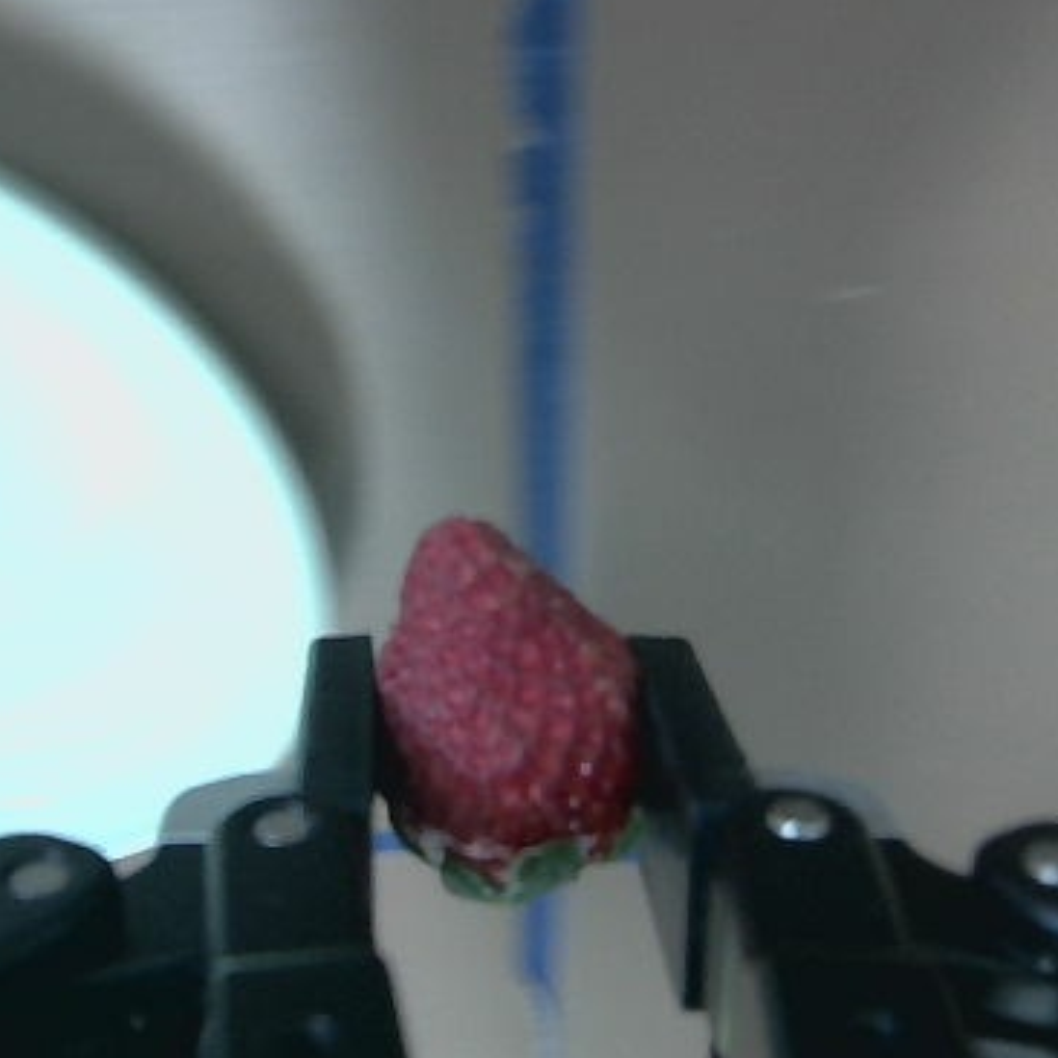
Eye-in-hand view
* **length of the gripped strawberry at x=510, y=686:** 35 mm
